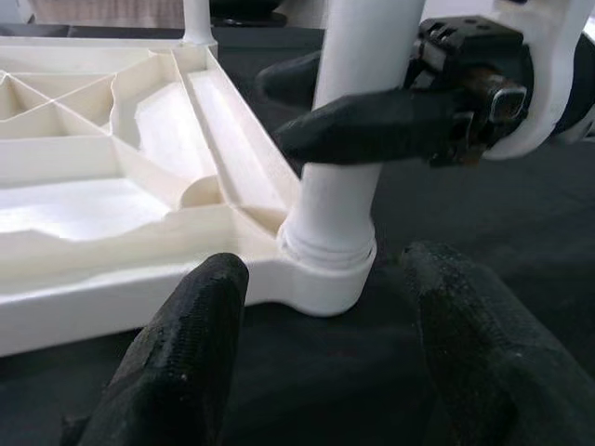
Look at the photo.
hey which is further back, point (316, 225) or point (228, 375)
Comparing point (316, 225) with point (228, 375), the object at greater depth is point (316, 225).

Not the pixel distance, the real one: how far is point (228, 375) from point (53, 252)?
The direct distance between point (228, 375) and point (53, 252) works out to 5.1 inches.

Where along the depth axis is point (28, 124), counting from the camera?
The camera sees point (28, 124) at a depth of 11.7 inches.

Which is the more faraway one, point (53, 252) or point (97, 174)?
Comparing point (97, 174) and point (53, 252), the more distant object is point (97, 174).

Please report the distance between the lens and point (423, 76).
Relative to the camera, point (423, 76) sits at a depth of 6.5 inches.

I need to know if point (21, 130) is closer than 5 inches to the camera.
No

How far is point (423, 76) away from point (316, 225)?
In the real scene, point (423, 76) and point (316, 225) are separated by 3.2 inches, point to point.

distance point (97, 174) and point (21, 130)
Point (21, 130) lies at a distance from point (97, 174) of about 2.9 inches.

